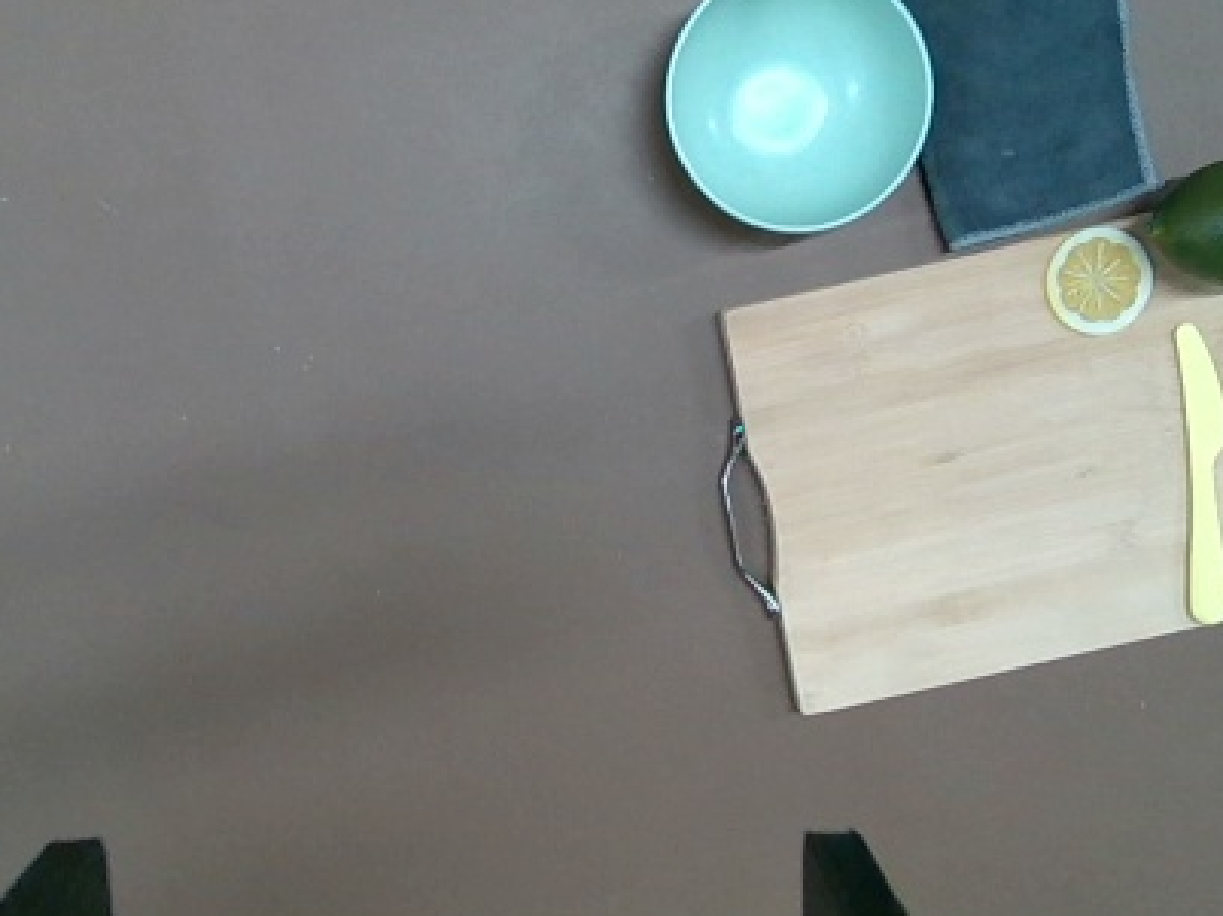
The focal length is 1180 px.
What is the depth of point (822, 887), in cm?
13.6
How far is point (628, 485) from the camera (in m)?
0.656
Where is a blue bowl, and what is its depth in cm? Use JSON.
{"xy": [798, 71], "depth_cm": 61.6}
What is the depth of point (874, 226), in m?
0.641
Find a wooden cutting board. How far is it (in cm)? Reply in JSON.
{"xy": [968, 464], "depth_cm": 65.1}
